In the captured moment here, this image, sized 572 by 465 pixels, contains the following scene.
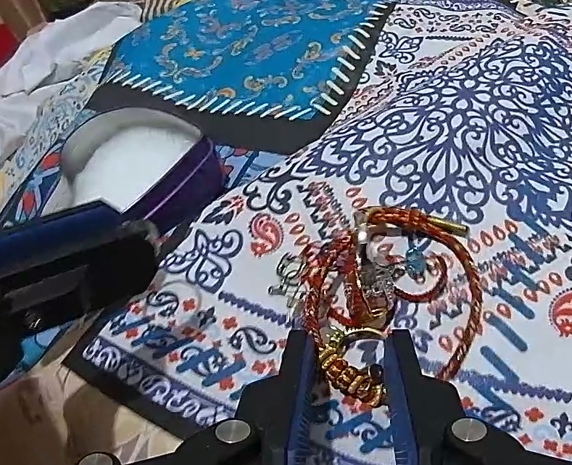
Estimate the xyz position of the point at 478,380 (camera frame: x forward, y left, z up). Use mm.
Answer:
(110, -52, -41)

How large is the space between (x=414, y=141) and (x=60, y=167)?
192 millimetres

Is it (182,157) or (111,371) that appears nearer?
(111,371)

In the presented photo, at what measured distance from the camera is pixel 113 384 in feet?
0.42

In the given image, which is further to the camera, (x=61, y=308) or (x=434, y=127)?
(x=434, y=127)

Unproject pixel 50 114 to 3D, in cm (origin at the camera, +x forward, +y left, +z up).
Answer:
(36.4, 22.0, 10.7)

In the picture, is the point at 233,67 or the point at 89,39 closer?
the point at 233,67

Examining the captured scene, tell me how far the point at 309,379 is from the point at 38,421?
110mm

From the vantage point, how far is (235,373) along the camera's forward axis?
0.13 meters

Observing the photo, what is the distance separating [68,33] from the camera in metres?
0.82

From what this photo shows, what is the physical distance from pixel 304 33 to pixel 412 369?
258mm

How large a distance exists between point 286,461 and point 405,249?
0.09 metres

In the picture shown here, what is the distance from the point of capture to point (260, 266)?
0.16 metres

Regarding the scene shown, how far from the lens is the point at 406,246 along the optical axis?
143 mm

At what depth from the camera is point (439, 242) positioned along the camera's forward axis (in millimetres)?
140

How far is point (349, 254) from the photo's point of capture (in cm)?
14.7

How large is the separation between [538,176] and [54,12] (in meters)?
1.93

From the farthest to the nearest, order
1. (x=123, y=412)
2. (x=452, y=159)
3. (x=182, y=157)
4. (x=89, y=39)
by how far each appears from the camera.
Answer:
1. (x=89, y=39)
2. (x=182, y=157)
3. (x=452, y=159)
4. (x=123, y=412)

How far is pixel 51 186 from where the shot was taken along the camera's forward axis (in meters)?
0.27

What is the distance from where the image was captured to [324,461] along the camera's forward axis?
0.325 feet

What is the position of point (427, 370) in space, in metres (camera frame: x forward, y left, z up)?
(0.116, -0.039, -0.038)

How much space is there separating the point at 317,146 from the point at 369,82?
105 mm

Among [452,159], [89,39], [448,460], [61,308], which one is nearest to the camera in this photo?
[448,460]
